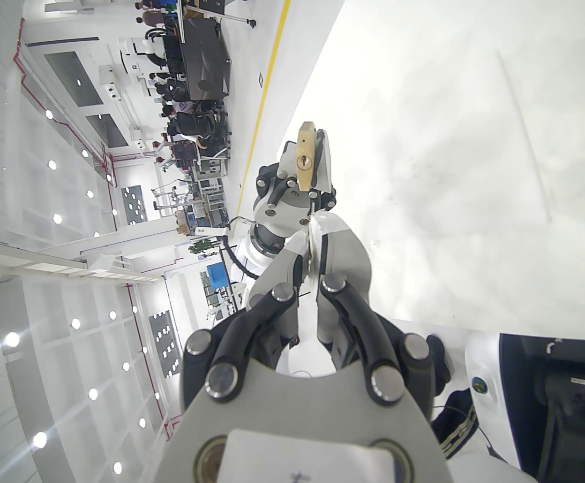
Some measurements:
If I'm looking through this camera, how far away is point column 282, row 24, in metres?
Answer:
1.769 m
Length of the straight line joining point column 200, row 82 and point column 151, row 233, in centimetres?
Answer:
321.6 cm
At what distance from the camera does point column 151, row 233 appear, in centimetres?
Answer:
491.4 cm
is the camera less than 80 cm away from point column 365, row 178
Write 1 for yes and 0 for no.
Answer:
1
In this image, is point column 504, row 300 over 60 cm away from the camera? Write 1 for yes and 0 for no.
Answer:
0
